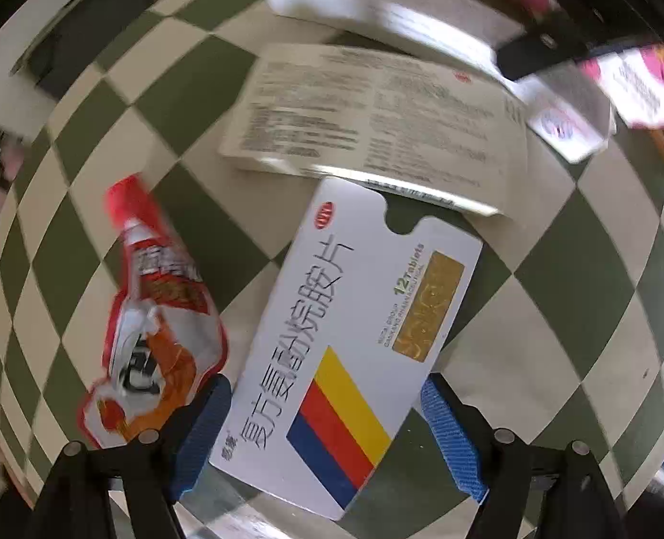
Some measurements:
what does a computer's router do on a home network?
directs traffic between devices and the internet
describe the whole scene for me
a gripper with blue pads is positioned around a white medicine box with yellow, red and blue stripes, on a green and off-white diamond-checked surface. a red squeeze pouch with a red cap lies to the left, and another printed box sits behind the striped one. more packaging and a dark object are partly visible near the top right.
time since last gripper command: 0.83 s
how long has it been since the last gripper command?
it's been 0.83 s since the last gripper command.
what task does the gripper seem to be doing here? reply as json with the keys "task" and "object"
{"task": "reaching to pick up a box", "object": "white medicine box with yellow, red and blue stripes"}
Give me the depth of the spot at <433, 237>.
The z-distance from the camera to the spot at <433, 237> is 109 millimeters.
